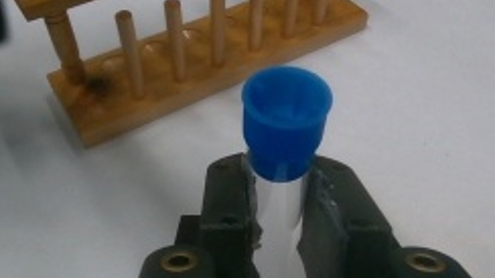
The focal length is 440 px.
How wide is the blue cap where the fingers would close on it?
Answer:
0.5 inches.
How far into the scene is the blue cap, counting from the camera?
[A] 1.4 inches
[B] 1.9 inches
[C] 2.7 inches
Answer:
[C]
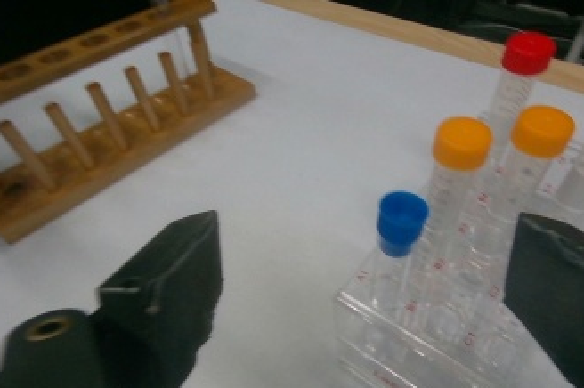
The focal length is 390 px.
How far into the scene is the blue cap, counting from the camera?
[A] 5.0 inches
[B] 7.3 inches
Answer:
[A]
